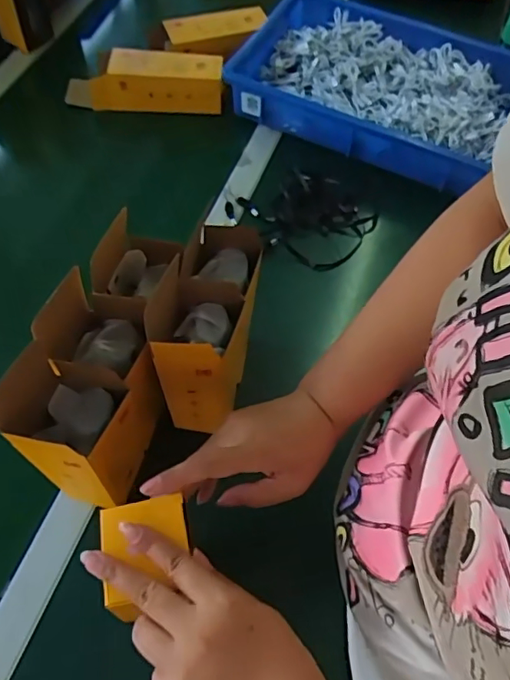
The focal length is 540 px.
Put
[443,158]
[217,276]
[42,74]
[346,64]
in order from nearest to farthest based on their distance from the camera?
1. [217,276]
2. [443,158]
3. [346,64]
4. [42,74]

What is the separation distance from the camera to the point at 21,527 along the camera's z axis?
0.727 metres

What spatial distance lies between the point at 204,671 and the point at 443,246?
1.085 feet

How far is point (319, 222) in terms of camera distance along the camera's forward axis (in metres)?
0.774

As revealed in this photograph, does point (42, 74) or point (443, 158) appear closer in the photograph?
point (443, 158)

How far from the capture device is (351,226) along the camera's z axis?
775 mm

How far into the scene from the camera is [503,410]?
199mm

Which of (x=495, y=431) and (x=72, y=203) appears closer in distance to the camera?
(x=495, y=431)

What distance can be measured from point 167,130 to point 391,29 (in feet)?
1.357

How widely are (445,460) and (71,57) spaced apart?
46.09 inches

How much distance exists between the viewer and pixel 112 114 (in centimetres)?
87.6

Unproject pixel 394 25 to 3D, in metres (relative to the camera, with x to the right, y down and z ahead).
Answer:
(0.235, -0.529, 0.912)

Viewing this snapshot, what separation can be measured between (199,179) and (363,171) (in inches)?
10.66

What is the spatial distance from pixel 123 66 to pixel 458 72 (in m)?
0.525

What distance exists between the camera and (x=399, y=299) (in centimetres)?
42.8

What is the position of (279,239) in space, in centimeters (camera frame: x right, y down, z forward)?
(3.3, -13.8, 73.9)

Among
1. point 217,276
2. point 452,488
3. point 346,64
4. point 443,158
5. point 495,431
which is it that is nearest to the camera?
point 495,431

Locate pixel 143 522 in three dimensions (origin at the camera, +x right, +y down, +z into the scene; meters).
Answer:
(-0.078, 0.127, 0.378)

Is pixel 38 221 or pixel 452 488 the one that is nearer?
pixel 452 488

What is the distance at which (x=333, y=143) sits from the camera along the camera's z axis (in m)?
0.812

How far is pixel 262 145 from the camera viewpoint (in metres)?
0.843

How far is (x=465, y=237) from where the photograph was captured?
407 mm

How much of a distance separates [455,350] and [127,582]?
260 mm
